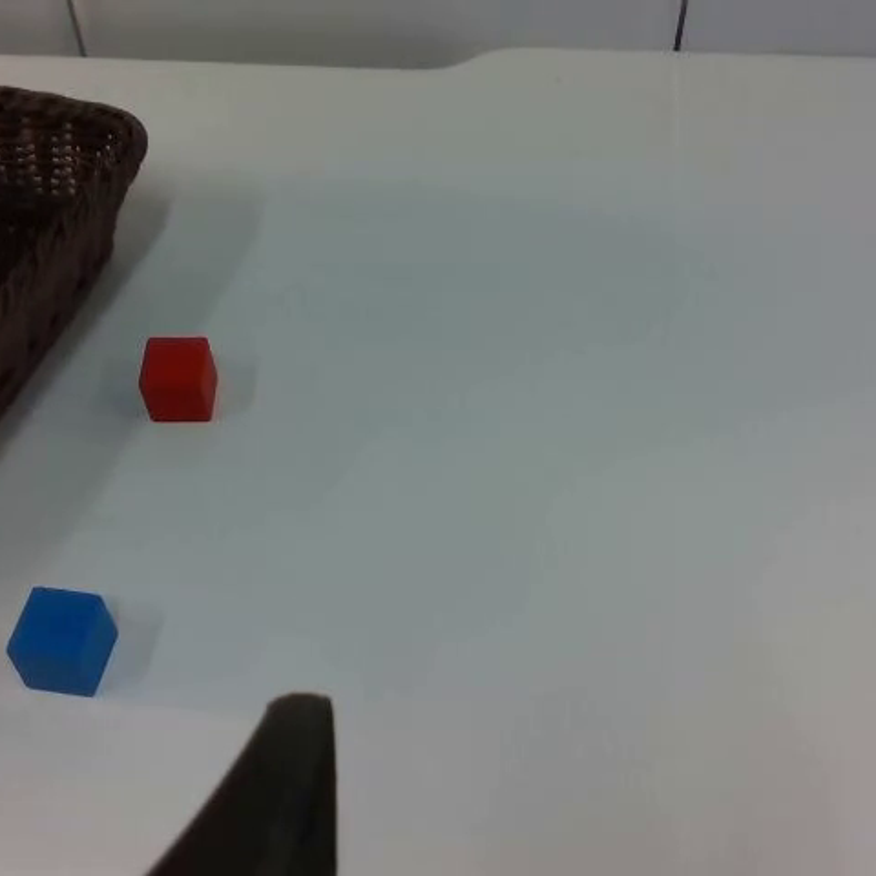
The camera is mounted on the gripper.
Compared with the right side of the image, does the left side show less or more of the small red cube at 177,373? More
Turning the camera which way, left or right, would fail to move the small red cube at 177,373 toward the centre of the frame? Right
